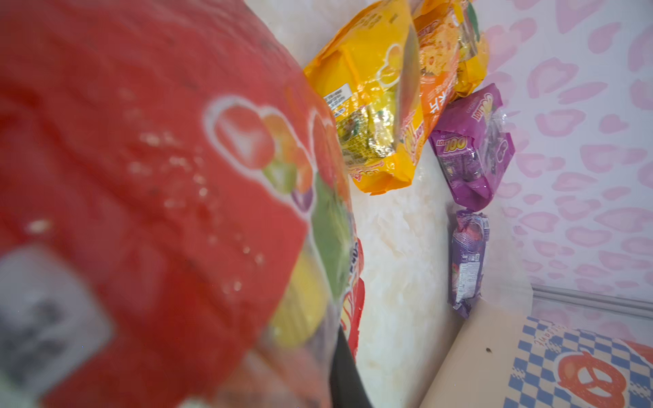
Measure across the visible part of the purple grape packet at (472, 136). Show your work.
Physical span ≈ 15.3 cm
Opposite edges: (457, 100), (495, 191)
Span in pixels = √((495 − 457)² + (191 − 100)²) = 99 px
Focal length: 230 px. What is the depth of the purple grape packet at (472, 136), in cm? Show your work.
Depth = focal length × physical span ÷ span in pixels = 230 × 15.3 ÷ 99 = 35.5 cm
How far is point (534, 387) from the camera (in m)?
0.250
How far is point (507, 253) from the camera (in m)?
0.585
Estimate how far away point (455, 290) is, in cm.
37.2
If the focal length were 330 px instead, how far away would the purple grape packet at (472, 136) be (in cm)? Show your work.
Depth = focal length × physical span ÷ span in pixels = 330 × 15.3 ÷ 99 = 51.0 cm
